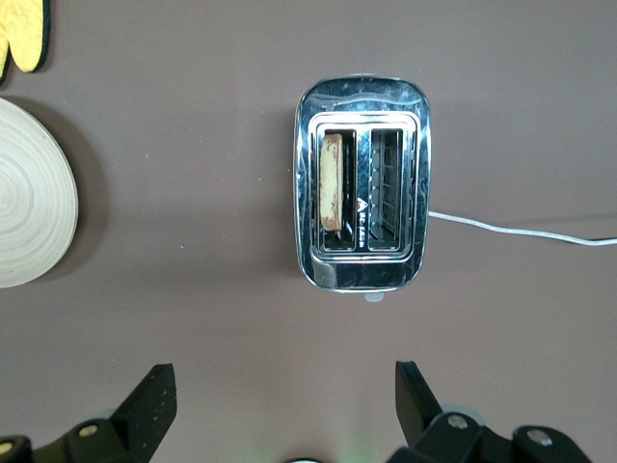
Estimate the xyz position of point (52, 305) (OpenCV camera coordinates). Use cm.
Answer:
(-45.1, 12.6, 64.5)

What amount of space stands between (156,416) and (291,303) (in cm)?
51.2

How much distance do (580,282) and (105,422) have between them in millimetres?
738

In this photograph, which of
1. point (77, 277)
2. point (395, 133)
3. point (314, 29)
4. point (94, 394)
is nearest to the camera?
point (395, 133)

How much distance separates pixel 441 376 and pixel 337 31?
60.3 cm

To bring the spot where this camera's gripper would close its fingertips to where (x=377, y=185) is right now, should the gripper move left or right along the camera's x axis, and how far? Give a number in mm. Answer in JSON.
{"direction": "right", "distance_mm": 104}

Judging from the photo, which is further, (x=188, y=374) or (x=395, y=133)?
(x=188, y=374)

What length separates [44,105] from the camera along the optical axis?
58.0 cm

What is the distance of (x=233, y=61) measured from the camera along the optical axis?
56.2 centimetres

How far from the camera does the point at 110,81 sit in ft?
1.870

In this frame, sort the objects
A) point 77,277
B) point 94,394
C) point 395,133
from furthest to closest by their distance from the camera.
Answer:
point 94,394, point 77,277, point 395,133

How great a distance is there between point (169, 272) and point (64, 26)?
40.6 centimetres

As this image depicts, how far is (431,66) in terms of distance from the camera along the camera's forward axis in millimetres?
562

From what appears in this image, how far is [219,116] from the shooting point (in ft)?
1.899

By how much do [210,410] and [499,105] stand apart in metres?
0.717

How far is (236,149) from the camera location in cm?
58.9

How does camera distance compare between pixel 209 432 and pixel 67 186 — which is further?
pixel 209 432

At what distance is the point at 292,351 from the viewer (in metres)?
0.658

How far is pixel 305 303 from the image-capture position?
0.640 metres

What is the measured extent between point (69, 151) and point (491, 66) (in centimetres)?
67.3

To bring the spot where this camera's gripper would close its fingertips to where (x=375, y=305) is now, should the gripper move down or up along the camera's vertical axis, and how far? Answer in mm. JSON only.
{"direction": "down", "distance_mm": 64}

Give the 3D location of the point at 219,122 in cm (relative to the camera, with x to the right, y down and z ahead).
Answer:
(-14.3, -17.2, 58.1)

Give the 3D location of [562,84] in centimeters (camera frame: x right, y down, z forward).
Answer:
(38.6, -22.8, 56.6)

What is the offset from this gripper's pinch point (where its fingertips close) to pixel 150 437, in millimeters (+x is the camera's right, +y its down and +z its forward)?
(-44, 10, -37)

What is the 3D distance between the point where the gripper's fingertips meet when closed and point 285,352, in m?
0.519

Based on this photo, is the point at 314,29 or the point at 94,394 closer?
the point at 314,29

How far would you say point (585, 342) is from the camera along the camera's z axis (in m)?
0.653
